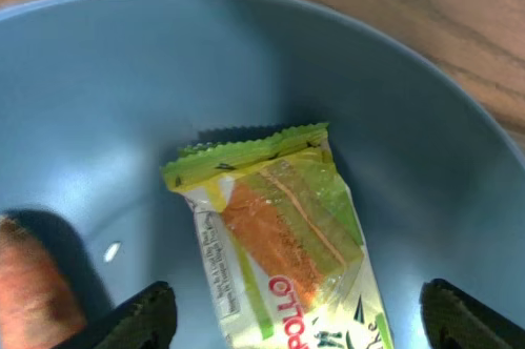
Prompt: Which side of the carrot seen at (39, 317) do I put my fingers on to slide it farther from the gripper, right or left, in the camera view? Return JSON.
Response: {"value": "right"}

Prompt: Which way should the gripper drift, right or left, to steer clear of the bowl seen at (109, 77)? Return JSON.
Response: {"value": "right"}

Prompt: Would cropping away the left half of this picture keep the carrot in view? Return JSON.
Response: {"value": "no"}

